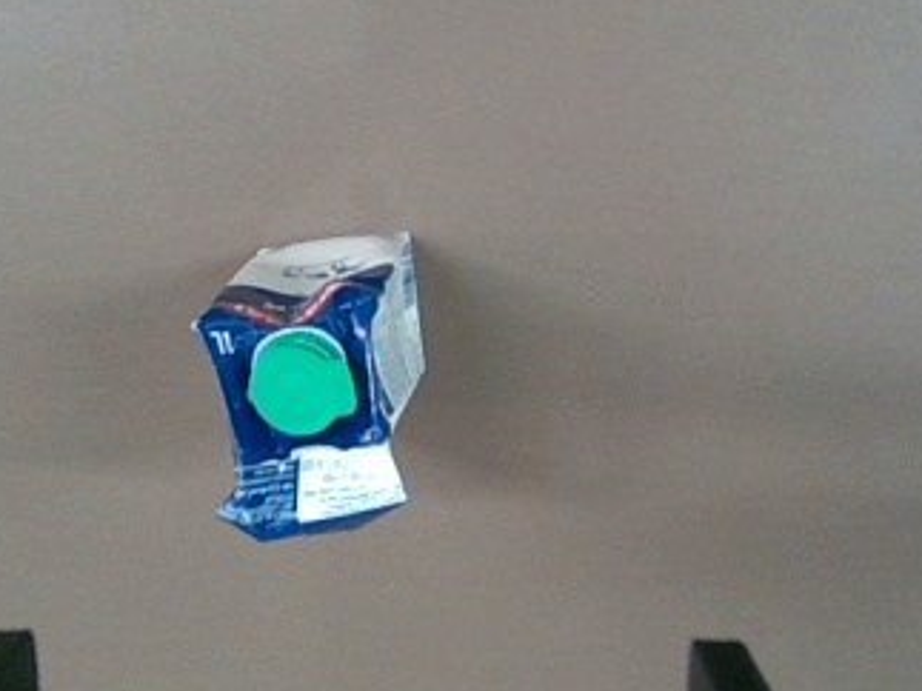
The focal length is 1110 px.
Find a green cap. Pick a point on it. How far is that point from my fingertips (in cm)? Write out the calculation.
Where the fingertips would meet: at (374, 666), depth: about 16.4 cm
Green cap: at (304, 386), depth: about 34.7 cm
Forward = object depth - fingertip depth = 34.7 - 16.4 = 18.3 cm
Right of the fingertips: about -3.4 cm
Down from the fingertips: about -2.1 cm
Distance = sqrt(forward^2 + right^2 + down^2) = sqrt(18.3^2 + (-3.4)^2 + (-2.1)^2) = 18.7 cm
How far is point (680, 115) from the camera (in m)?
0.54
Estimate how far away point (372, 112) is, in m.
0.54
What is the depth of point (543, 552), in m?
0.56
